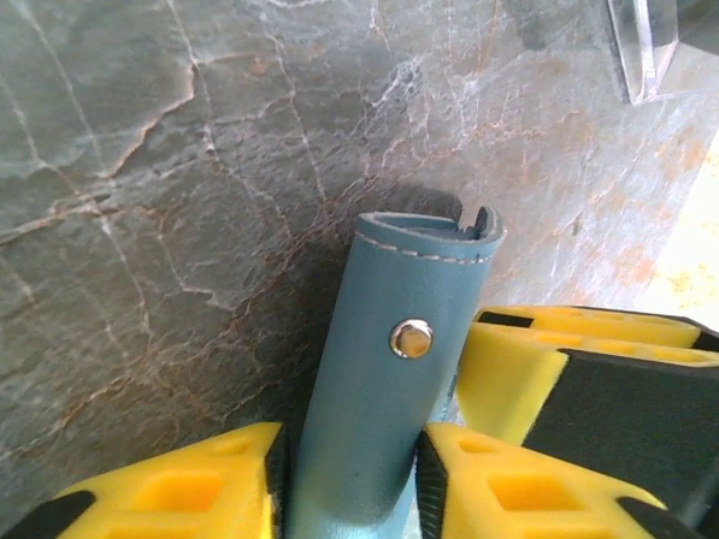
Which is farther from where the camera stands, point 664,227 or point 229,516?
point 664,227

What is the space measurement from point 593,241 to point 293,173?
0.229m

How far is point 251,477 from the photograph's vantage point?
0.068 m

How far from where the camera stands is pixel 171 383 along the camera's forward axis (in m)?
0.081

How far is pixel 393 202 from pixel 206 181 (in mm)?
49

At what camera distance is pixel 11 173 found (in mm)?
52

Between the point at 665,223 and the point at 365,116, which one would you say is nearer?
the point at 365,116

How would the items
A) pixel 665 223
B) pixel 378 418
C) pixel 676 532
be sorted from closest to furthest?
pixel 676 532 → pixel 378 418 → pixel 665 223

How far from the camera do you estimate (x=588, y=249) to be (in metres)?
0.262

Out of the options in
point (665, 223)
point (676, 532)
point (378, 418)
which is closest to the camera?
point (676, 532)

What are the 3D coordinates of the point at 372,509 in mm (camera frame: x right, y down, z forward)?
(2, 46, 90)

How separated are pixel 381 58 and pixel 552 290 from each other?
183mm

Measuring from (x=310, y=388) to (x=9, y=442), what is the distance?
6.2 centimetres

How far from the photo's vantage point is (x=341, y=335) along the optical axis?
8.5cm

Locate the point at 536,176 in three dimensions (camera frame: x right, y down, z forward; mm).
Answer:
(62, -33, 168)

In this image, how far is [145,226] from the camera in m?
0.067

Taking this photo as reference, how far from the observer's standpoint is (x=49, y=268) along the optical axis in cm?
5.9

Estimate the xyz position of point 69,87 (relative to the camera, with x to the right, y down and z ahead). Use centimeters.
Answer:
(-3.4, -2.1, 5.3)

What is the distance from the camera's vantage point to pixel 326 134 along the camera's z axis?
0.283ft

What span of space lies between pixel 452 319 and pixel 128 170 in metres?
0.055

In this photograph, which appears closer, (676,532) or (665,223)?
(676,532)

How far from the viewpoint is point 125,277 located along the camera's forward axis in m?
0.068
